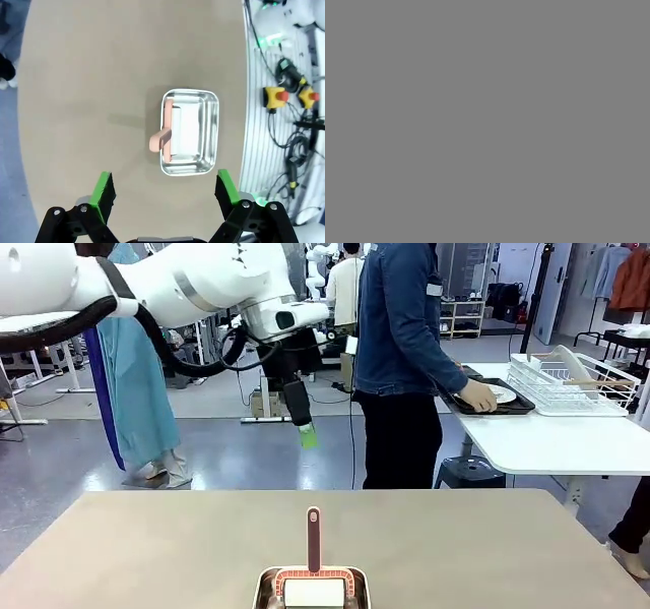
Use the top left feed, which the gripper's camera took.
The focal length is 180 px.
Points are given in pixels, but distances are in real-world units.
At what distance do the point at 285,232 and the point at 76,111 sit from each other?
42.2 cm

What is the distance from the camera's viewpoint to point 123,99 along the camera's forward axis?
407mm

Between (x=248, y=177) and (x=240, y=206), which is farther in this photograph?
(x=248, y=177)

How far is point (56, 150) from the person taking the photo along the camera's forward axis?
39.2 cm

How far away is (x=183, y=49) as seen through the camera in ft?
1.37

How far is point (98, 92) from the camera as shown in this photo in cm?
39.5

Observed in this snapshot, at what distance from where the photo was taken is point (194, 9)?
16.11 inches

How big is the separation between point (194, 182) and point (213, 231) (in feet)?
0.68

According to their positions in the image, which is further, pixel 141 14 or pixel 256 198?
pixel 256 198

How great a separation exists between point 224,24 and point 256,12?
323mm

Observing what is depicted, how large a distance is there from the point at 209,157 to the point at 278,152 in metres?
0.47

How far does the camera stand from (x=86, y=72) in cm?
38.4

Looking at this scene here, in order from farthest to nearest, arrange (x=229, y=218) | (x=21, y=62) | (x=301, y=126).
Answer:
(x=301, y=126) → (x=21, y=62) → (x=229, y=218)

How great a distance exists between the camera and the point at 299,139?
0.69 m

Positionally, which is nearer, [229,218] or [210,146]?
[229,218]

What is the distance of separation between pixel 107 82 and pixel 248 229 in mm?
387

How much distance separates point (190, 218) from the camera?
47.6cm

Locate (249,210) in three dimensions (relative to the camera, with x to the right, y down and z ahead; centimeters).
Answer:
(4.9, 4.9, 8.7)

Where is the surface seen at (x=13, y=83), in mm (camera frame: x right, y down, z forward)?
(-1069, -298, 1004)

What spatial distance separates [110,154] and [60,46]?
0.941ft

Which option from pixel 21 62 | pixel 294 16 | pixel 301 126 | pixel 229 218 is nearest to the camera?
pixel 229 218

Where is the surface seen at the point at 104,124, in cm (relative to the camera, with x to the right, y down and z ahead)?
(-13.0, 0.0, 40.6)

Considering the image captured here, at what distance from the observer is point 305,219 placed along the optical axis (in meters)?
0.75
